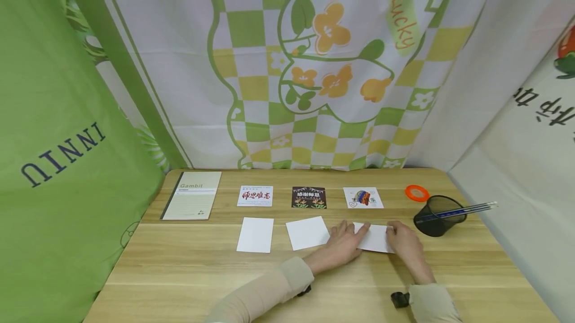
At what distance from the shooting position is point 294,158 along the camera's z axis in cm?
76.6

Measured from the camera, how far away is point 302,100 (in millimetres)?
549

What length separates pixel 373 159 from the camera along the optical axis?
0.78m

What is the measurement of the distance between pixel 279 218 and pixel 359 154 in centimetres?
36.8

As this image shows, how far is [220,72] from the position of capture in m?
0.51

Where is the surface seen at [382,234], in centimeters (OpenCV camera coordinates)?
(26.2, 21.5, 57.7)

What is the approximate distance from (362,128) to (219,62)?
1.362 feet

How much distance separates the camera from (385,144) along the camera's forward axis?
2.370 feet

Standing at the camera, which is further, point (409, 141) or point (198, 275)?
point (409, 141)

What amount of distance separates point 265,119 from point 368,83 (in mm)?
280

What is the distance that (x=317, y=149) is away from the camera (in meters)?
0.71

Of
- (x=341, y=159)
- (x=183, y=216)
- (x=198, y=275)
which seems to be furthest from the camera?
(x=341, y=159)

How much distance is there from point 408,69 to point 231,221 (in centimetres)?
64.8

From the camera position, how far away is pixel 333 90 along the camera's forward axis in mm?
547

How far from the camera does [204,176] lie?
77.5cm

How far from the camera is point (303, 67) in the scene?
19.17 inches

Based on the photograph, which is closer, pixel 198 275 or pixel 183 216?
pixel 198 275

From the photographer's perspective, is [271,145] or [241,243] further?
[271,145]

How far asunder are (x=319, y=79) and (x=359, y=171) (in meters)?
0.44

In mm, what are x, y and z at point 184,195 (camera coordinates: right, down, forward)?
(-326, 126, 710)

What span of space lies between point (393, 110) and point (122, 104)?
744 millimetres

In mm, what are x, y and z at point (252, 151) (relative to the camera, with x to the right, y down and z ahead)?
(-101, -36, 706)

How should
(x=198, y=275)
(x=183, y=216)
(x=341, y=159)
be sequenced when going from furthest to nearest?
(x=341, y=159)
(x=183, y=216)
(x=198, y=275)
